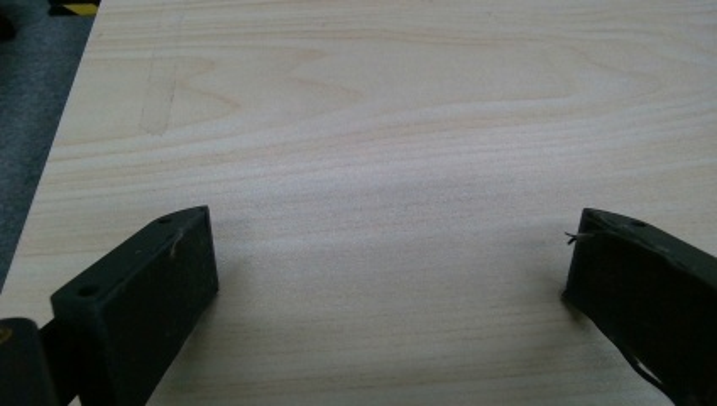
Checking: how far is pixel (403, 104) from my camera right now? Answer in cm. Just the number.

12.9

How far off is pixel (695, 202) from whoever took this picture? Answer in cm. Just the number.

11.2

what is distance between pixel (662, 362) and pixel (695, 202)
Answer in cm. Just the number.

7.2

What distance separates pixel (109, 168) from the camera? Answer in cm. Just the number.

12.0

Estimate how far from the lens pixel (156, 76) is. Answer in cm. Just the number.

13.6

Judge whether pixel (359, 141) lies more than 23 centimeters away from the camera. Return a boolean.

False

